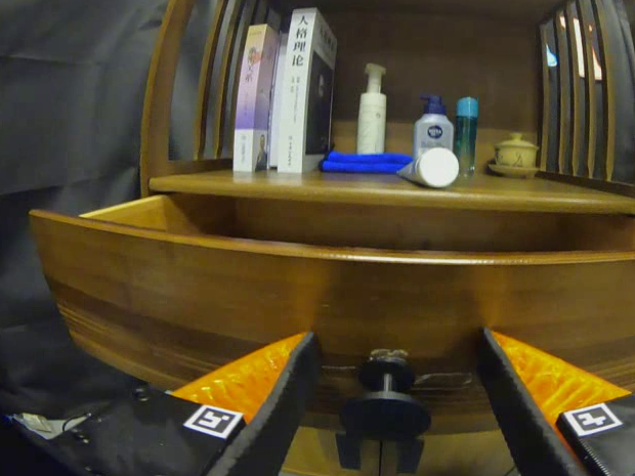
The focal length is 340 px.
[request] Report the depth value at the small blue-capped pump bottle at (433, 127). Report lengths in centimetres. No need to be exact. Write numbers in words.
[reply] Forty-five centimetres
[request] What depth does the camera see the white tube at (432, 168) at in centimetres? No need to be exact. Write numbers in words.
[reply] Twenty-seven centimetres
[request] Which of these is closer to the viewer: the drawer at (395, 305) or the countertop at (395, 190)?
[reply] The drawer
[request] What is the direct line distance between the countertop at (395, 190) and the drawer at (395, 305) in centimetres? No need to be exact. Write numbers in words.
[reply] Sixteen centimetres
